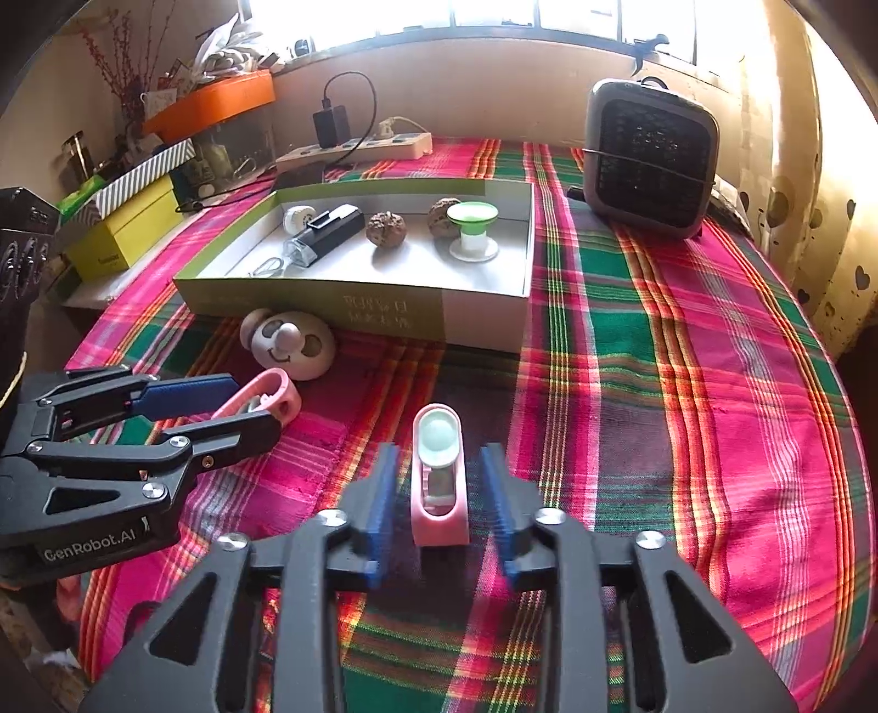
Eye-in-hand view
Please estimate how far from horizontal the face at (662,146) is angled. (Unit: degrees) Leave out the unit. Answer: 83
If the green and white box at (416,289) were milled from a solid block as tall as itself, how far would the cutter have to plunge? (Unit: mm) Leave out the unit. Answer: 35
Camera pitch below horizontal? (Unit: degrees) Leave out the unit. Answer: 49
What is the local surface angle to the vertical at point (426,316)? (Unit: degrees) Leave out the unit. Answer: 1
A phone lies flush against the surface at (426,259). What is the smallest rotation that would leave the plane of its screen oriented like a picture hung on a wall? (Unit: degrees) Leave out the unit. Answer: 89
